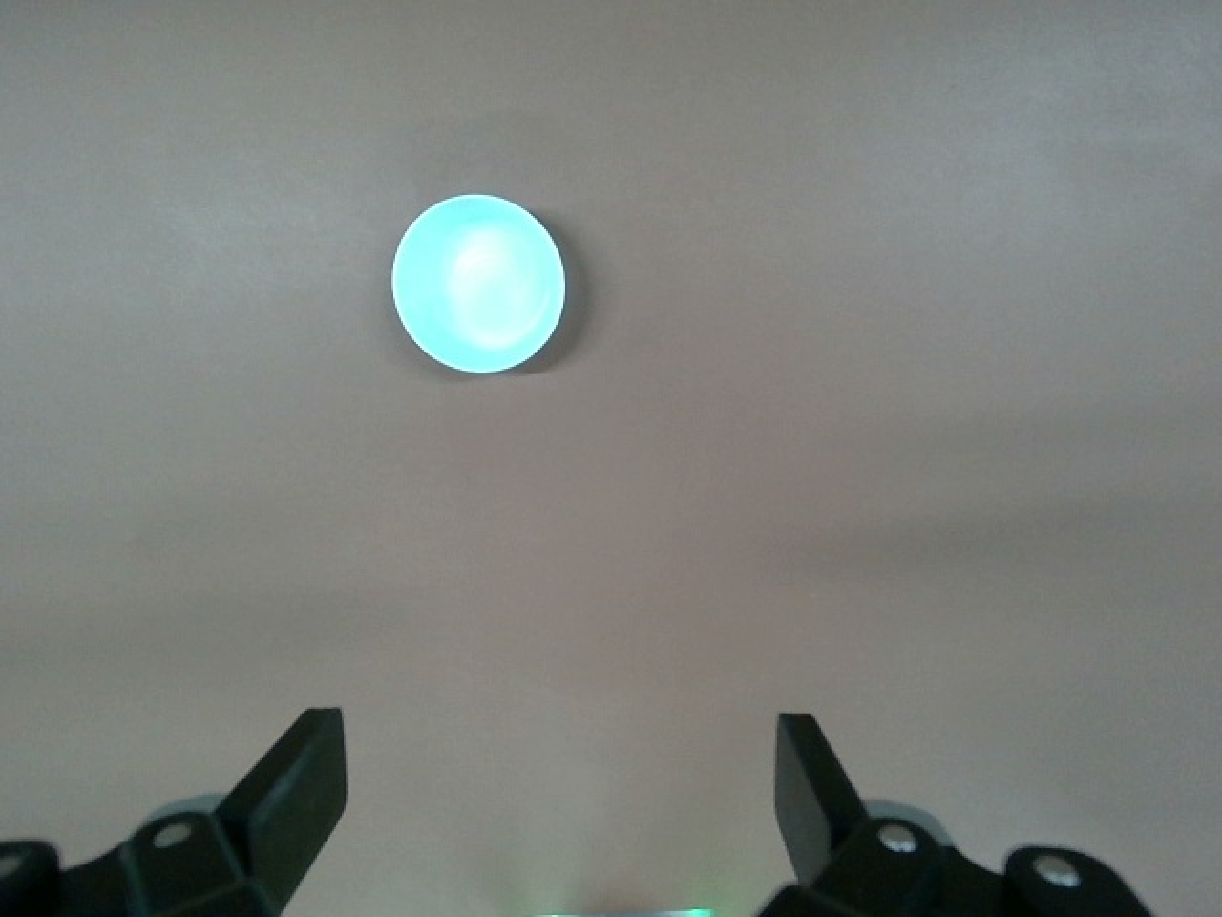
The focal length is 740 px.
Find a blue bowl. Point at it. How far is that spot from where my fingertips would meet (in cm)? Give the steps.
Where the fingertips would meet: pixel (567, 730), depth ≈ 16.4 cm
Blue bowl: pixel (480, 285), depth ≈ 54.5 cm
Forward = object depth - fingertip depth = 54.5 - 16.4 = 38.1 cm
Right of the fingertips ≈ -8.9 cm
Down from the fingertips ≈ -18.9 cm
Distance = sqrt(forward^2 + right^2 + down^2) = sqrt(38.1^2 + (-8.9)^2 + (-18.9)^2) = 43.5 cm
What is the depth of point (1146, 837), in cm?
64.1
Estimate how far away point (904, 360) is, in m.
0.553
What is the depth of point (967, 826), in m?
0.644
